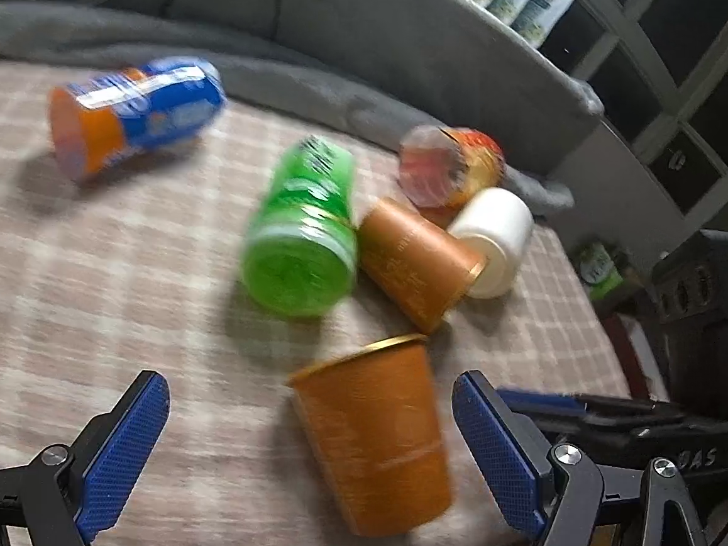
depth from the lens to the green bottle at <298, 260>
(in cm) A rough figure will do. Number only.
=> 20
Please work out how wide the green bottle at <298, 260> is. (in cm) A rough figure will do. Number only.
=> 6
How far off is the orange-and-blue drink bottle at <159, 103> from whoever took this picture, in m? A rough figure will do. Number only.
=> 0.23
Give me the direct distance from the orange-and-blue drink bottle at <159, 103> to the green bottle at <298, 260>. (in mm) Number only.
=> 142
